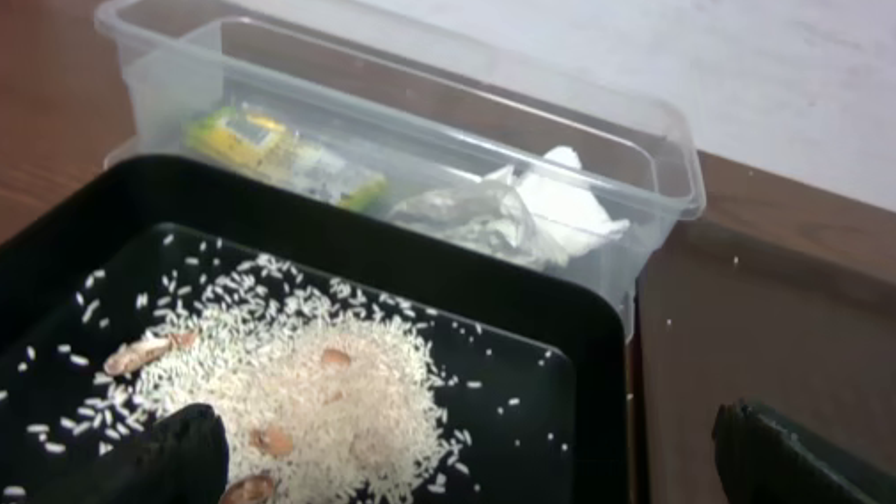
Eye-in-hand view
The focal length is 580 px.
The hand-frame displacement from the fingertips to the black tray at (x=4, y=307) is 19.1cm to the left, 6.1cm down and 12.6cm forward.
